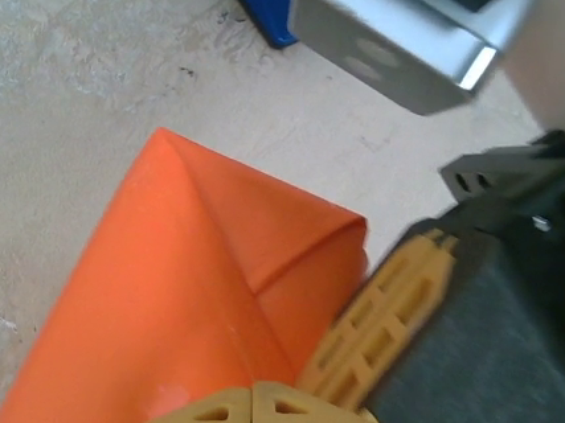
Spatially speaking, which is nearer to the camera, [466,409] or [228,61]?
[466,409]

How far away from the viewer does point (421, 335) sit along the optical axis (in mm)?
89

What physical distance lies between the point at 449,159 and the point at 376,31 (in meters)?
0.34

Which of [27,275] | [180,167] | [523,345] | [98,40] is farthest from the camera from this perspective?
[98,40]

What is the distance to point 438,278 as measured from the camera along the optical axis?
0.10 m

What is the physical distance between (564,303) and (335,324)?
5.4 centimetres

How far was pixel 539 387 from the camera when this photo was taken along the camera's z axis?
89 mm

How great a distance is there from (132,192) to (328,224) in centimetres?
5.4

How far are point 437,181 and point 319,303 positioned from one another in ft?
0.94

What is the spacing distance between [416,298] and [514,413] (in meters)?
0.03

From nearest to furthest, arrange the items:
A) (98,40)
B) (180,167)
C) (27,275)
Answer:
(180,167)
(27,275)
(98,40)

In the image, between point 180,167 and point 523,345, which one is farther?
point 180,167

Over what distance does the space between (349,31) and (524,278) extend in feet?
0.18

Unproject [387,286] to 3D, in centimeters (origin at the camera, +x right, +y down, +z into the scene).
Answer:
(2.4, 1.7, 11.9)

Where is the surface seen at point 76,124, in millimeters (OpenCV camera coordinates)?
(-115, -48, 279)

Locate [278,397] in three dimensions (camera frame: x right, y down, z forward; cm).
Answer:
(-0.1, 3.0, 8.4)

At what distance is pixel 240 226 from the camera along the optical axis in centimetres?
13.3

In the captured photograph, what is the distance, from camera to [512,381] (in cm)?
8.8

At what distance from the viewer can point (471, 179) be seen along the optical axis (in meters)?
0.14

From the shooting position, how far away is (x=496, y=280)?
8.7 centimetres

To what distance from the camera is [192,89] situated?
323mm

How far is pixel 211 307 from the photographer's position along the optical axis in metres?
0.12

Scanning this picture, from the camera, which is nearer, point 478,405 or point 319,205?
point 478,405
